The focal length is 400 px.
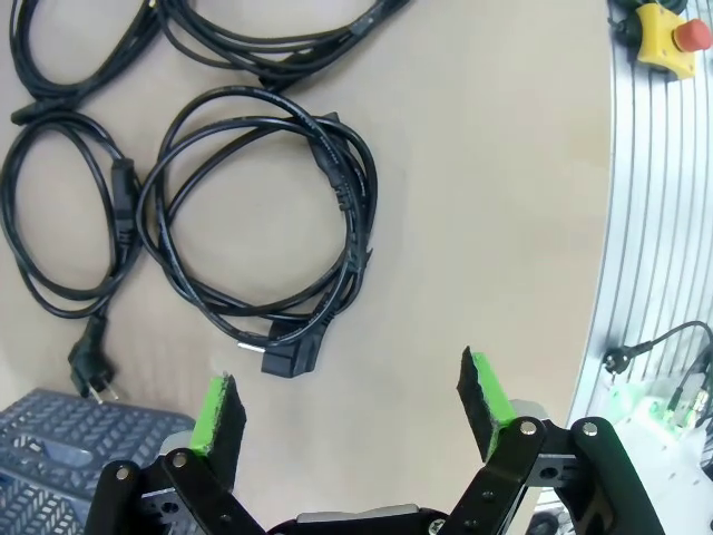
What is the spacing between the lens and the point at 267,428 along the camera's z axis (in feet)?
0.987

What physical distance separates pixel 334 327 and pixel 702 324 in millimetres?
546

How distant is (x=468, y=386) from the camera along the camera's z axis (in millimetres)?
136

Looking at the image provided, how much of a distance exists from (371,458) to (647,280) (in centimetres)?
40.8

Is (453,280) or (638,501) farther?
(453,280)

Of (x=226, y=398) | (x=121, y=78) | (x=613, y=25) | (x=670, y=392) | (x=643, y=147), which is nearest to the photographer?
(x=226, y=398)

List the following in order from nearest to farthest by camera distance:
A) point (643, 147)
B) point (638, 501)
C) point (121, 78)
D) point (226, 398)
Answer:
point (638, 501) < point (226, 398) < point (121, 78) < point (643, 147)

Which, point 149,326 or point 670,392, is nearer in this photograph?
point 149,326

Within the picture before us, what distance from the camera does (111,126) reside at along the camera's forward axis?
24.2 cm

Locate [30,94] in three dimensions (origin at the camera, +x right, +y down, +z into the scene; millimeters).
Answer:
(-266, -146, 226)

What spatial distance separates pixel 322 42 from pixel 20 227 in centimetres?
28.8

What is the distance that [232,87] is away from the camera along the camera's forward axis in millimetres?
215

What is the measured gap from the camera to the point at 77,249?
10.37 inches

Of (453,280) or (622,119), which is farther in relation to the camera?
(622,119)

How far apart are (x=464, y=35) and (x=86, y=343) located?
357 millimetres

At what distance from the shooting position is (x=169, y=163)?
0.230m

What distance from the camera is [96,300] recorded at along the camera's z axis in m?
0.260

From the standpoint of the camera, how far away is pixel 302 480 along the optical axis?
315mm

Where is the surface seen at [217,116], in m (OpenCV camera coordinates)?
(-0.093, -0.104, 0.244)

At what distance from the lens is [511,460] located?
83mm

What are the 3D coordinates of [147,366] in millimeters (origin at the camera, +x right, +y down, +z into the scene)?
(-168, 74, 287)

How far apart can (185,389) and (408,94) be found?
272mm

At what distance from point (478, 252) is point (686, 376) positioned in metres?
0.425
